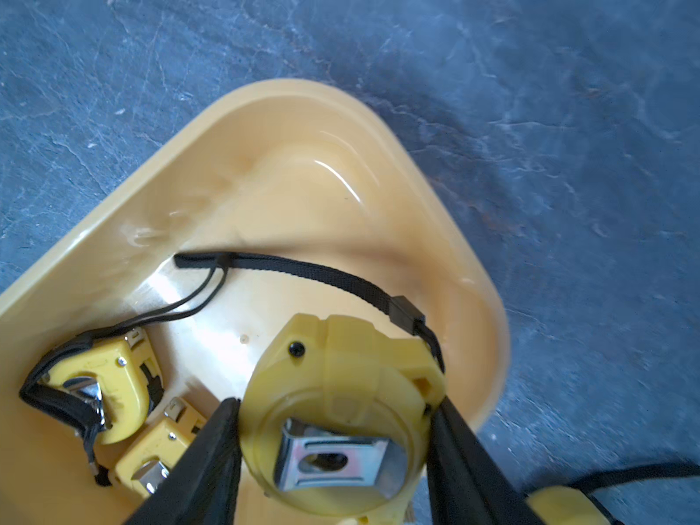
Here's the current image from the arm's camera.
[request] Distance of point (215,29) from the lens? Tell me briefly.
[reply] Close to 6.1 inches.
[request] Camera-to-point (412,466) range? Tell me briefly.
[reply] Close to 3.3 inches.
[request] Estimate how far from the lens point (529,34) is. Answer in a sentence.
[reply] I'd estimate 6.7 inches.
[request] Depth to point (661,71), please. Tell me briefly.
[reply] Depth: 7.2 inches.
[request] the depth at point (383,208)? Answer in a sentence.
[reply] I'd estimate 6.8 inches.
